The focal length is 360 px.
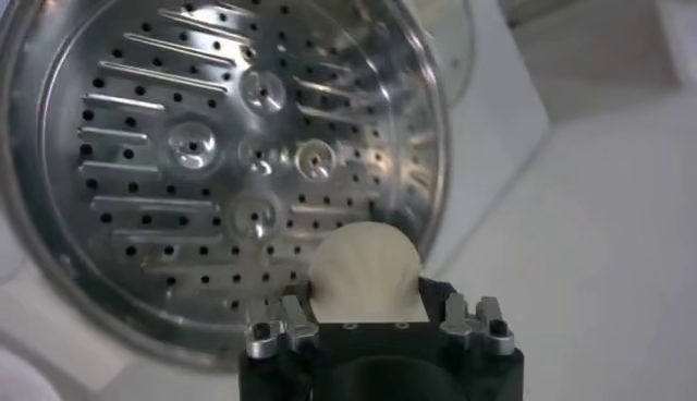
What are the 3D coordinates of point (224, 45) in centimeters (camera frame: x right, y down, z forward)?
(-10.2, -13.0, 28.6)

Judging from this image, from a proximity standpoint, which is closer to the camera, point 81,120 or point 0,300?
point 81,120

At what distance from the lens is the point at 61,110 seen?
0.763 feet

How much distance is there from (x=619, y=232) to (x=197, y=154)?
51.5 cm

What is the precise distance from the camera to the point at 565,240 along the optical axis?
50.8 centimetres

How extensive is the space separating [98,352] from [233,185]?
245 mm

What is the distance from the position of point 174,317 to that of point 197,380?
7.62 inches

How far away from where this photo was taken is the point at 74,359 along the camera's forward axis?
357 mm

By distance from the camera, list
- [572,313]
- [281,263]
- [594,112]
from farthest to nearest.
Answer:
[594,112]
[572,313]
[281,263]

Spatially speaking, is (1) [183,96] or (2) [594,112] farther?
(2) [594,112]

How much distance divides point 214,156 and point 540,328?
413 millimetres

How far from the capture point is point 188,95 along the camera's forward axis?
273mm

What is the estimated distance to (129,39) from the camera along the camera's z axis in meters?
0.253

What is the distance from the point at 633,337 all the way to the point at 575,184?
283mm

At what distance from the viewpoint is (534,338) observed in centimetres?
42.6

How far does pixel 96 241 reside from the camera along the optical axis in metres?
0.249

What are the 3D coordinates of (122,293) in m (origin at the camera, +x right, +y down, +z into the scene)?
(-0.163, 0.061, 0.253)

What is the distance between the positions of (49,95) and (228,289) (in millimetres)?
179

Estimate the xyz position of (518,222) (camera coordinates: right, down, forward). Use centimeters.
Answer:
(27.4, 2.5, 58.5)

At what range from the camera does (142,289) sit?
26.3 cm

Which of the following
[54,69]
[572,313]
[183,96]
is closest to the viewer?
[54,69]

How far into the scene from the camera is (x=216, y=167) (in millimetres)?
286

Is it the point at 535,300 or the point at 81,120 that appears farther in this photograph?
the point at 535,300
